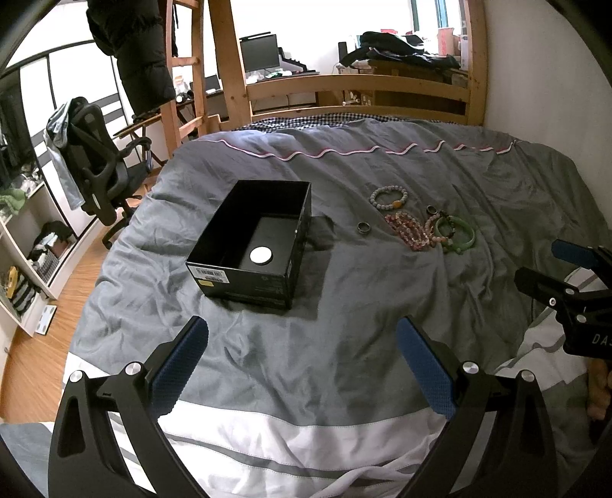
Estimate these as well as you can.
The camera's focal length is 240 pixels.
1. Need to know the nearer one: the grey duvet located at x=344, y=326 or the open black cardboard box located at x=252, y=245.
grey duvet
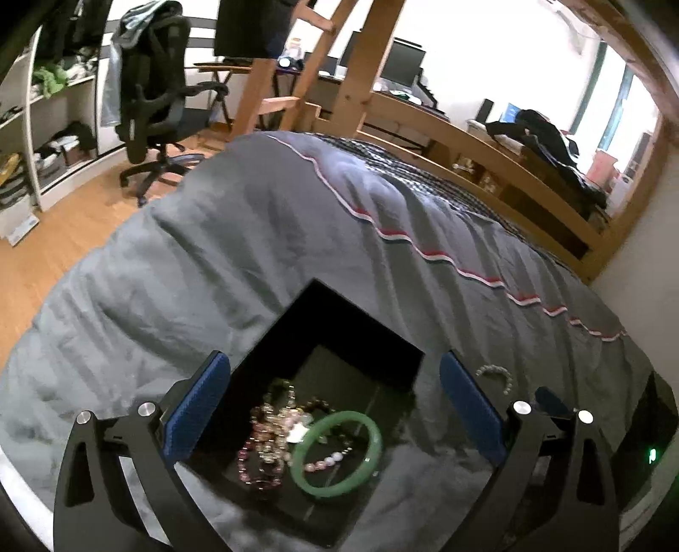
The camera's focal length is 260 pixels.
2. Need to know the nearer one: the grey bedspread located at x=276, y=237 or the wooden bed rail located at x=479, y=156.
grey bedspread
